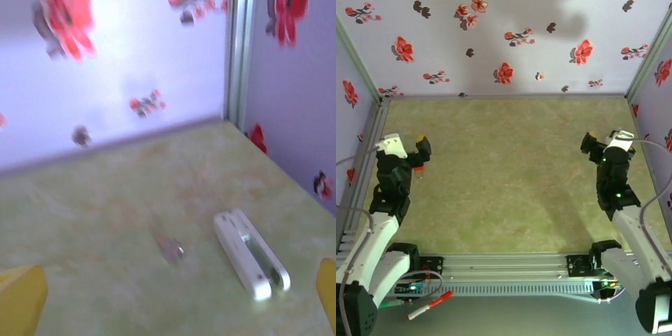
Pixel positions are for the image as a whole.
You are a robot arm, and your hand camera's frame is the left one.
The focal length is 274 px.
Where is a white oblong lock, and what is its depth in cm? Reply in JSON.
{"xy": [251, 255], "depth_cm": 28.2}
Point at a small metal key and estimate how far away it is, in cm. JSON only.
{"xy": [170, 248], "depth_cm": 33.1}
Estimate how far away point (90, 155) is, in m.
0.52
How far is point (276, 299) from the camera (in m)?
0.27
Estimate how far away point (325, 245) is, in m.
0.32
